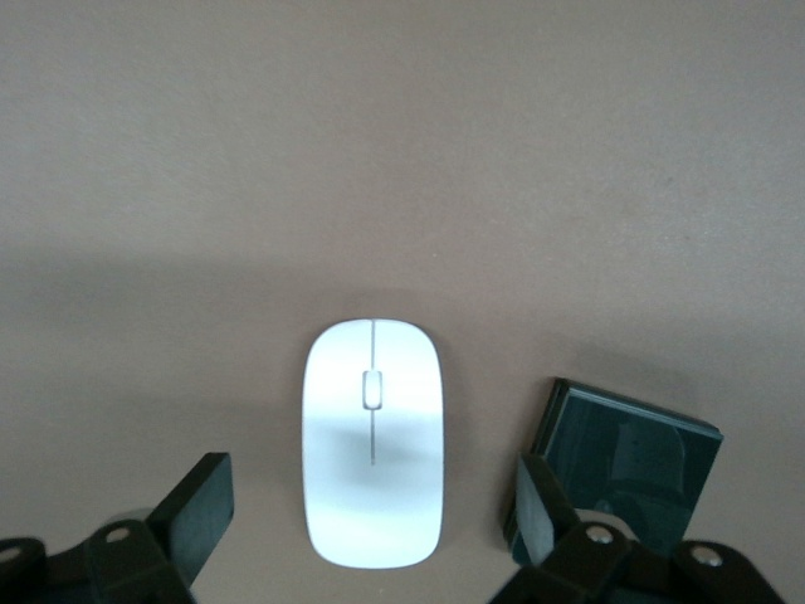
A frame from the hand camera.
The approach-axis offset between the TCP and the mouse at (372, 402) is 1 inch.
